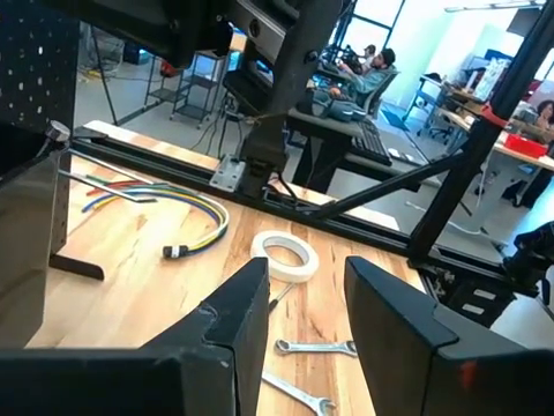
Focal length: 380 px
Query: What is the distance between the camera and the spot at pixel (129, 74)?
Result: Roughly 14.3ft
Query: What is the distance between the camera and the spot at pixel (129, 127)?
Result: Roughly 10.3ft
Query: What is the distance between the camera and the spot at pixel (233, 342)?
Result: Roughly 0.2ft
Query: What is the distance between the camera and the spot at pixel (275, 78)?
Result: Roughly 0.4ft
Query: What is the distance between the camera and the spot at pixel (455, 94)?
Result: Roughly 13.3ft
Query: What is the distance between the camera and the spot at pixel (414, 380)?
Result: Roughly 0.2ft
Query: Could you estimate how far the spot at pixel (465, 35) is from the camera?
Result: Roughly 15.3ft
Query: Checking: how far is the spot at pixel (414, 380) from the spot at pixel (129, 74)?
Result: Roughly 16.1ft
